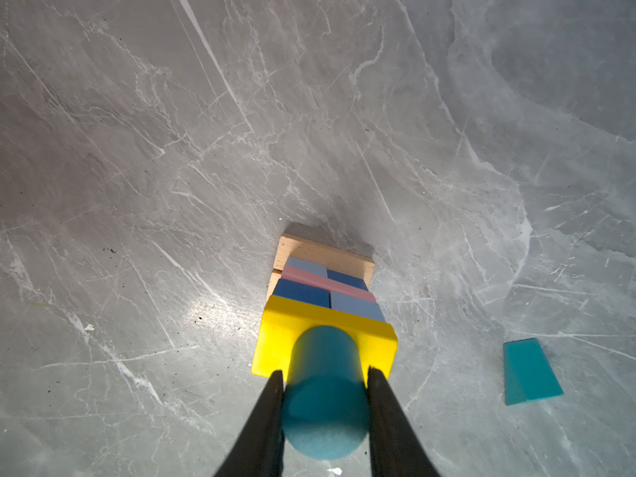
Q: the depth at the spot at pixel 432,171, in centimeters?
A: It's 20.5 centimetres away.
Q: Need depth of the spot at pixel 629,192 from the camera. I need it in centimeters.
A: Close to 20.5 centimetres.
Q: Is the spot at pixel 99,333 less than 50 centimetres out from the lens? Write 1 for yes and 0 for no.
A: 1
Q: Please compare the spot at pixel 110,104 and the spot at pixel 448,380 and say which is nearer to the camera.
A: That's the spot at pixel 110,104.
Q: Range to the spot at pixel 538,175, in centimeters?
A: Depth: 20.4 centimetres.
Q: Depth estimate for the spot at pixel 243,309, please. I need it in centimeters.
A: Roughly 22.8 centimetres from the viewpoint.
